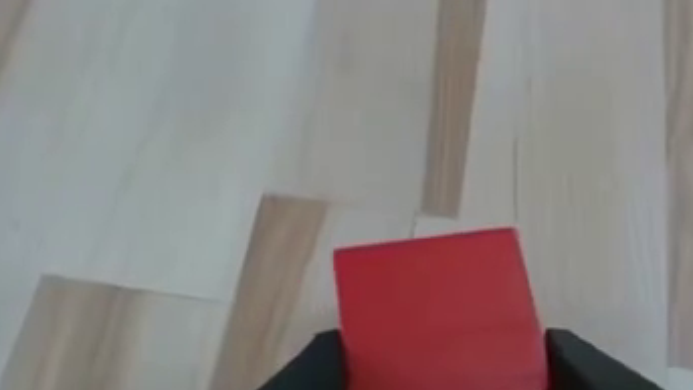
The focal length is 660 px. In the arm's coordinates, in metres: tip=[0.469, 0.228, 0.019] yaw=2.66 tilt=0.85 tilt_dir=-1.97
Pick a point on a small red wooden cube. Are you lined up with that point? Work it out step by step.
Small red wooden cube: at (439, 322)
Spot straight below the gripper: (438, 362)
Error right in the picture ≈ 0.000 m
Error up in the picture ≈ 0.002 m
Picture right, in the arm's axes = (cos(yaw), sin(yaw)) = (cos(2.66), sin(2.66)) = (-0.886, 0.463)
Picture up, in the arm's axes = (-sin(yaw), cos(yaw)) = (-0.463, -0.886)
Move = error right · picture right + error up · picture up = 0.000 · (-0.886, 0.463) + 0.002 · (-0.463, -0.886) = (-0.001, -0.002) m
Goal = tip + move = (0.469, 0.228) + (-0.001, -0.002) = (0.468, 0.226) m
Length of the move = √((-0.001)² + (-0.002)²) = 0.002 m
Lined up (within 0.02 m)? 0.002 < 0.02, so yes
